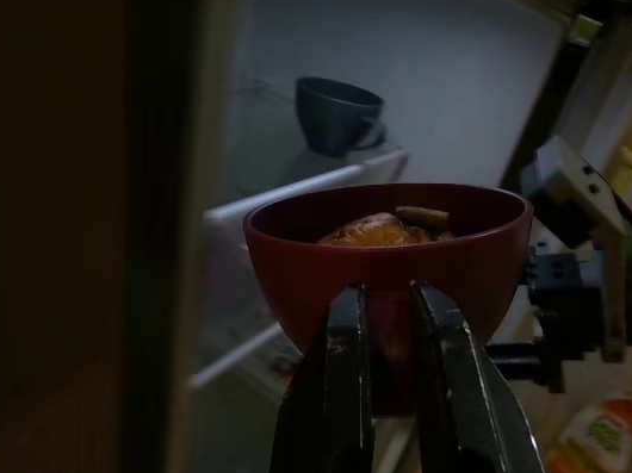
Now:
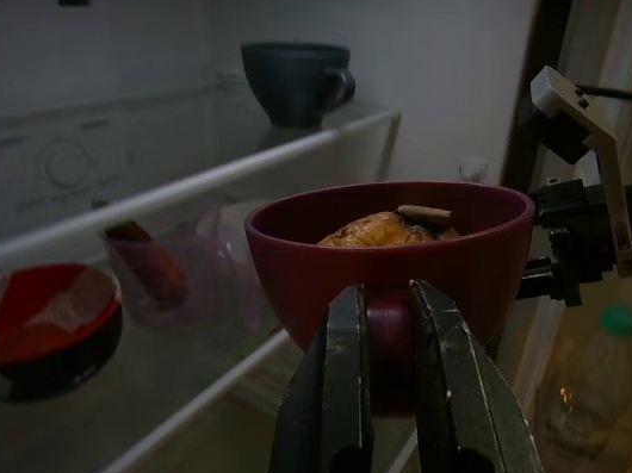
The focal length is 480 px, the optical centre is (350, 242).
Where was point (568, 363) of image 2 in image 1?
hidden
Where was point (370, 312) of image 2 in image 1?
on the gripper
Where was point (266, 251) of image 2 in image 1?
on the gripper
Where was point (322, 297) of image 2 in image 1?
on the gripper
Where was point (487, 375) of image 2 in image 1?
on the gripper
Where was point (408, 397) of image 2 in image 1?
on the gripper
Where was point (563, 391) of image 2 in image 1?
hidden
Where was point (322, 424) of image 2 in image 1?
on the gripper
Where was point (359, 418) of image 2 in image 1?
on the gripper
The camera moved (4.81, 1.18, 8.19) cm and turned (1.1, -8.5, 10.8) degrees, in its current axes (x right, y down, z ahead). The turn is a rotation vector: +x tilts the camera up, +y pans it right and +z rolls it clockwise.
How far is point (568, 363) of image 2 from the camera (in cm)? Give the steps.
Match in image 1: hidden, so can't triangulate
Depth by eye ≈ 47.7 cm
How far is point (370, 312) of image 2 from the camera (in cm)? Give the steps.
Match in image 1: it moves with the camera, so can't triangulate
Depth by eye ≈ 10.2 cm
